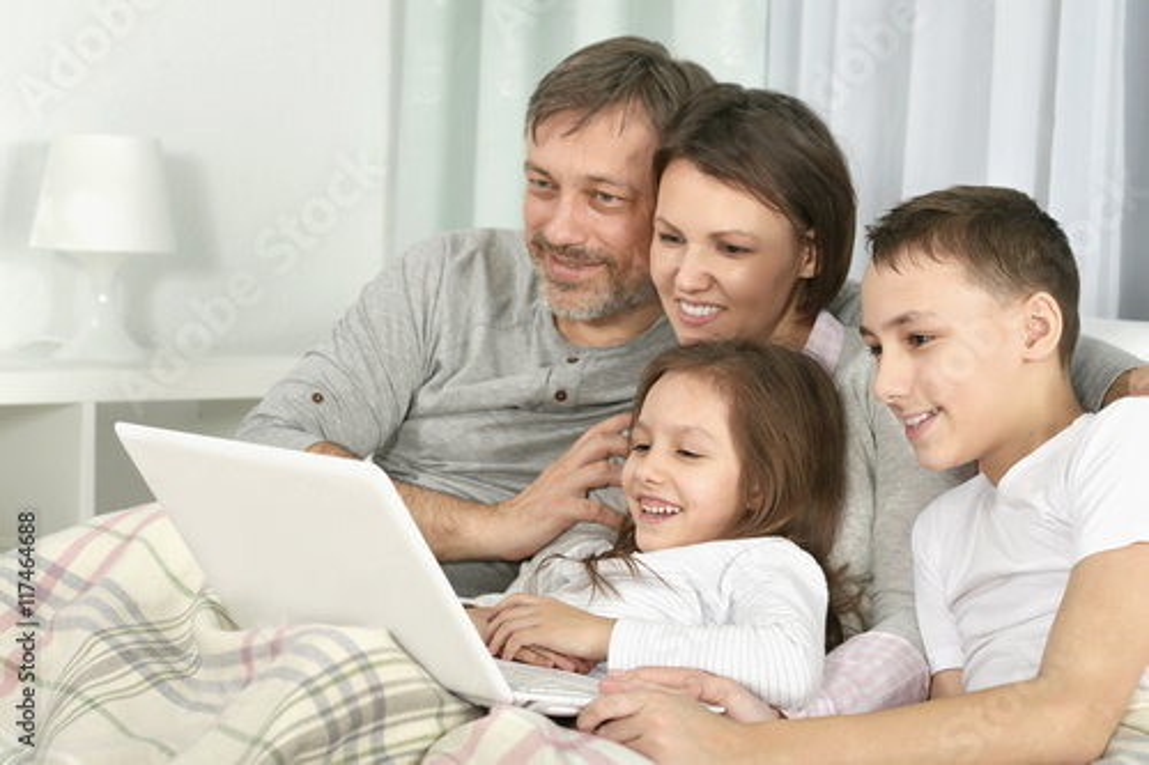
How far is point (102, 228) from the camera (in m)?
3.253
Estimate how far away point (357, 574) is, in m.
1.881
